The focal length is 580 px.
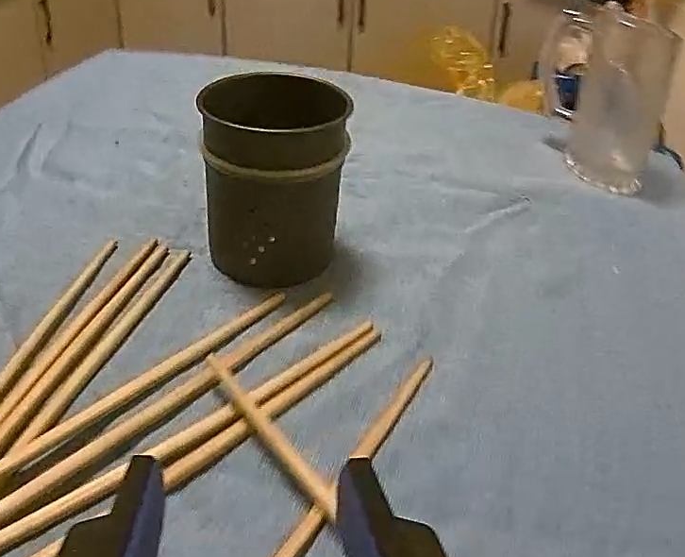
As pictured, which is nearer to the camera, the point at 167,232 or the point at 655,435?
the point at 655,435

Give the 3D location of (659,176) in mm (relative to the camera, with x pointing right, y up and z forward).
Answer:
(318, 105, 511)

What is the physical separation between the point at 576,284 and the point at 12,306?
0.34 meters

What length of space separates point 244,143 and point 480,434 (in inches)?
6.84

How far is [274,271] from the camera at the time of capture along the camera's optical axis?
316 mm

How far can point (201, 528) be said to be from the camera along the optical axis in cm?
20.4

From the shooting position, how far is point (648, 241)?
0.41 m

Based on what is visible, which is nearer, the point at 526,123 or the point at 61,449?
the point at 61,449

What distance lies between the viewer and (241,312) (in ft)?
0.99

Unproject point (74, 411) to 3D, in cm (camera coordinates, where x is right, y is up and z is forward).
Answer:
(-12.2, -6.0, 24.1)

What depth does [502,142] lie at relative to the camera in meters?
0.51

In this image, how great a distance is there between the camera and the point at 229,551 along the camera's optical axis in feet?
0.65

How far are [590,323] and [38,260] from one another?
338 millimetres

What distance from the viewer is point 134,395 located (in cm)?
24.6

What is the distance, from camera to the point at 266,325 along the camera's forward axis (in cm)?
29.8

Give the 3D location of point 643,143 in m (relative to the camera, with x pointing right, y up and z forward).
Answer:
(0.267, 0.120, 0.451)

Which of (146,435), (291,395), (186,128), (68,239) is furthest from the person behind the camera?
(186,128)

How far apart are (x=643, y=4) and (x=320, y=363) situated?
127.8cm

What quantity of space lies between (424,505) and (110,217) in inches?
10.62

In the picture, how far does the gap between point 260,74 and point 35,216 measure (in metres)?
0.19

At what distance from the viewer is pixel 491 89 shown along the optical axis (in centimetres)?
76.0

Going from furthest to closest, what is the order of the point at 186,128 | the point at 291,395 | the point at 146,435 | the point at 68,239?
the point at 186,128 → the point at 68,239 → the point at 291,395 → the point at 146,435

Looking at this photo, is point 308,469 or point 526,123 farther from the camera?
point 526,123
